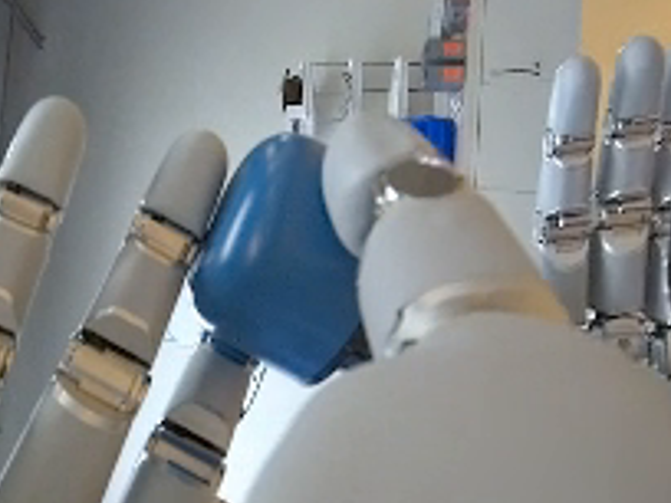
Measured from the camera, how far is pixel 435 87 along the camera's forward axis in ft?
11.935

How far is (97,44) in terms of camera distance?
3.794 m

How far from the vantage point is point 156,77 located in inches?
148.31

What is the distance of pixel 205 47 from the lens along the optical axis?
379.0 cm

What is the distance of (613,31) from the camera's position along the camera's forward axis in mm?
933

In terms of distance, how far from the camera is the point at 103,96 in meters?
3.752

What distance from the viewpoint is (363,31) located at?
379.8 centimetres

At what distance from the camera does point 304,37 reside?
12.460ft
